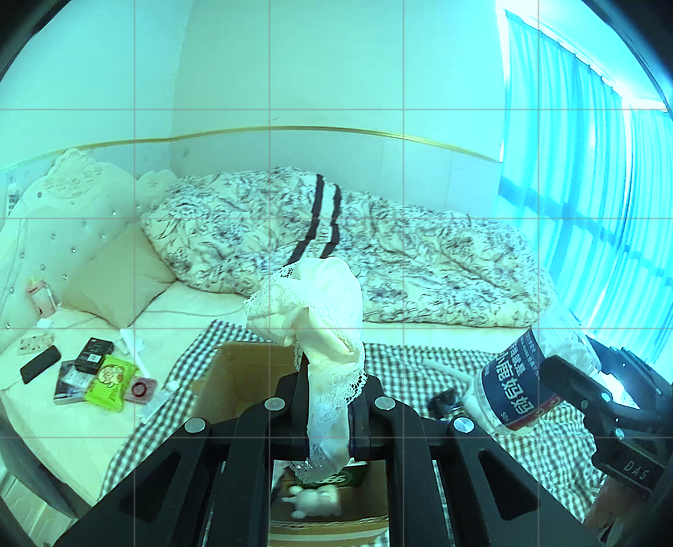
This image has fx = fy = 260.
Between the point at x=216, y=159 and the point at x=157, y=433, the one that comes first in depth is the point at x=157, y=433.
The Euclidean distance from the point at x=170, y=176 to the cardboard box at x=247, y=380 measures 149.2 cm.
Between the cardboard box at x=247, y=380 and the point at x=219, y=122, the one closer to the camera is the cardboard box at x=247, y=380.
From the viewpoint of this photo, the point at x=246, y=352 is 38.8 cm away.
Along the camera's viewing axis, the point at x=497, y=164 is 114.4 cm out.
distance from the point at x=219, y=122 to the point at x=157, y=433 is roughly 158.8 cm
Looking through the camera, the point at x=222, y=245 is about 82.9 cm away.
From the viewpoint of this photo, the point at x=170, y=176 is 129.9 cm away.
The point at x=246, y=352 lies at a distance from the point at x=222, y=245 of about 55.4 cm.
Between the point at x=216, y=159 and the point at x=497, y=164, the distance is 167.8 cm.
